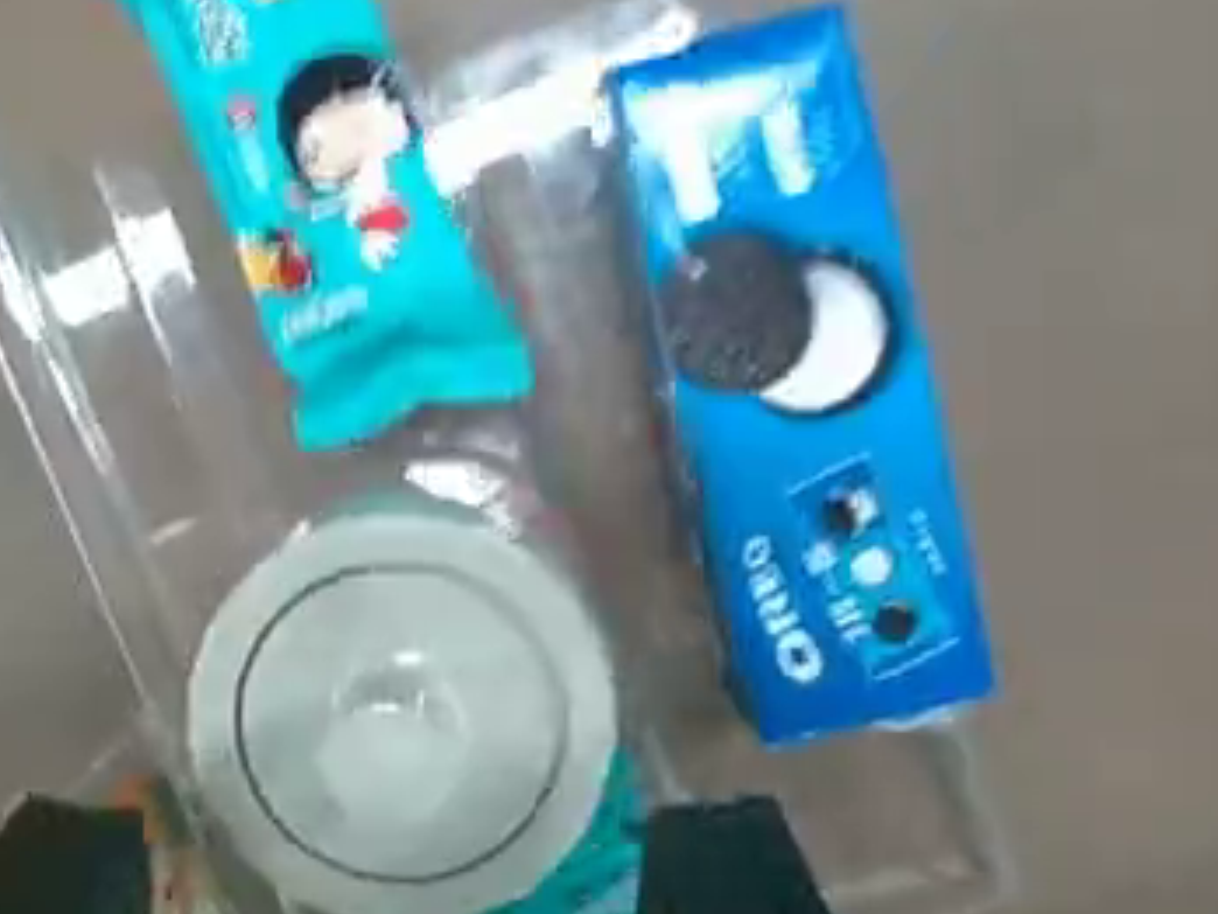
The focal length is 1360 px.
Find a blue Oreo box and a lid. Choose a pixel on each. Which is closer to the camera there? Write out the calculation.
Blue Oreo box: pixel (796, 351), depth ≈ 33.1 cm
Lid: pixel (404, 674), depth ≈ 24.6 cm
Compare the depths: 24.6 < 33.1
Answer: lid
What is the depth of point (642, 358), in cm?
41.4
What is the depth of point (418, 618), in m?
0.246
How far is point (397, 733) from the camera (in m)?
0.246
